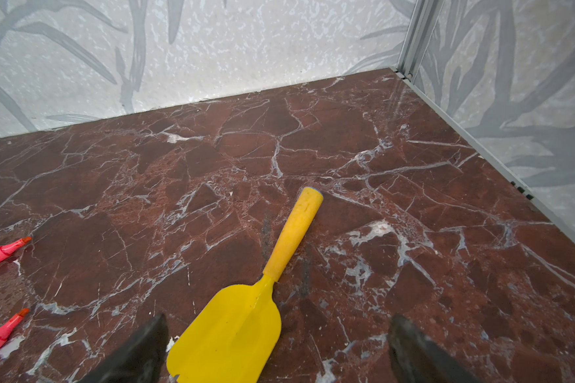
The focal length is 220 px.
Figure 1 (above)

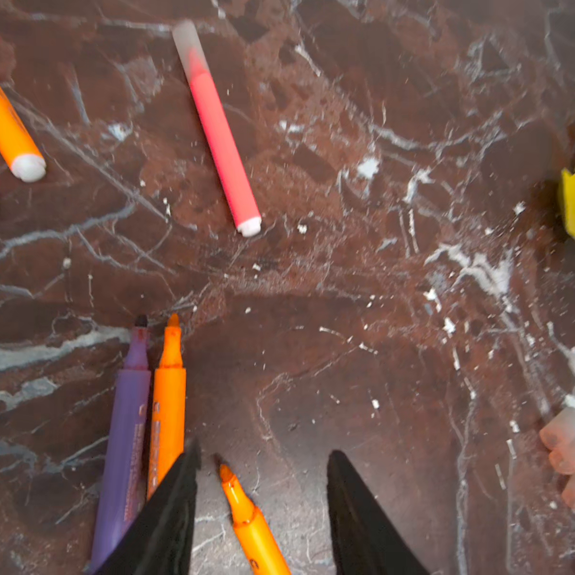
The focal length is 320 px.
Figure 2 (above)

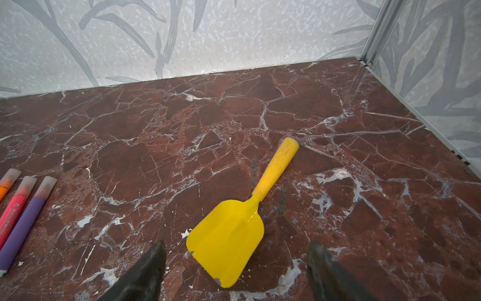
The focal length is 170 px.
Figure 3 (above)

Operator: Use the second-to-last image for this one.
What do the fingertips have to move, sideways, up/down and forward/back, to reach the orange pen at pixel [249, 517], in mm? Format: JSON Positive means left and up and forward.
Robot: {"left_mm": 5, "up_mm": -78, "forward_mm": 33}
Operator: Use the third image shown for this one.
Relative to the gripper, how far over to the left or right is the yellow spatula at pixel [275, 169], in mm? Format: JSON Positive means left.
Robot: {"left_mm": -62}
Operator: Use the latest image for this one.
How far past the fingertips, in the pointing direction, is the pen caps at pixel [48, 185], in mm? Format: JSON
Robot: {"answer_mm": 169}
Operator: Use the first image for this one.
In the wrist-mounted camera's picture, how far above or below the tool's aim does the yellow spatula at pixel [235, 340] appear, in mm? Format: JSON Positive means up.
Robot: {"up_mm": -99}
